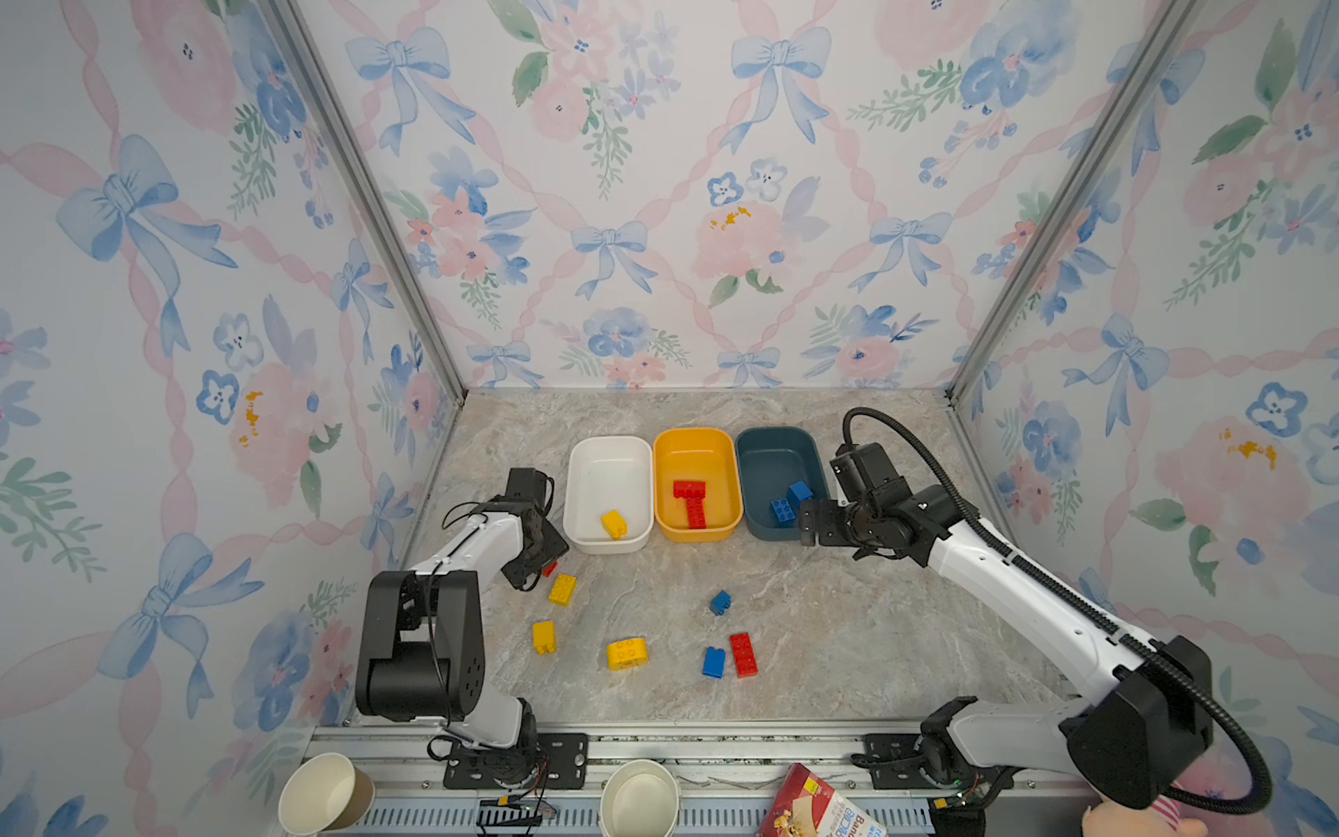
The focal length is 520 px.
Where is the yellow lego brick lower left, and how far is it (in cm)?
(543, 634), 85.7 cm
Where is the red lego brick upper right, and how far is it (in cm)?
(682, 489), 103.3 cm
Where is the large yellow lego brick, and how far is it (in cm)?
(627, 653), 82.0 cm
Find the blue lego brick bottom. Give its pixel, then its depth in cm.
(713, 666), 83.6 cm
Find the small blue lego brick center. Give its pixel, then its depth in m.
(722, 600), 0.893 m
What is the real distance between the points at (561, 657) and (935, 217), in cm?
101.0
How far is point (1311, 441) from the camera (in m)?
0.56
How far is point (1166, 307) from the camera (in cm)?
73.2
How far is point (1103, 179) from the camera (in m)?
0.85
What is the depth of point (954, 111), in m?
0.82
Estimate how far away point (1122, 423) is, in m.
0.81
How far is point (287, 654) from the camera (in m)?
0.72
